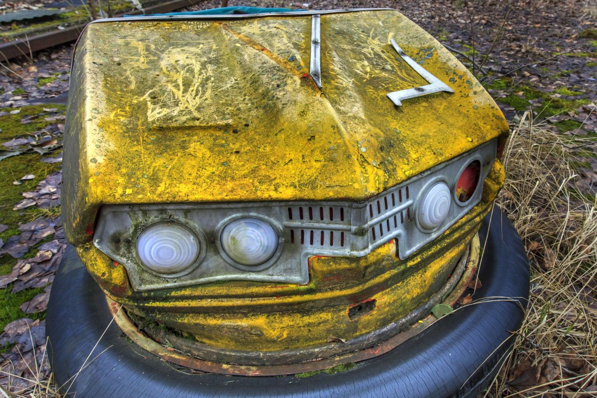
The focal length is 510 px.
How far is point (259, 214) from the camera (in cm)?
90.3
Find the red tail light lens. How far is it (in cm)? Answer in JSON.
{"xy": [468, 181], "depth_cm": 112.4}
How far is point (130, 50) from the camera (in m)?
1.13
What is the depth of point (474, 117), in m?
1.08
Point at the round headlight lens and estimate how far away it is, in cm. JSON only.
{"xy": [167, 248], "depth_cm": 90.2}
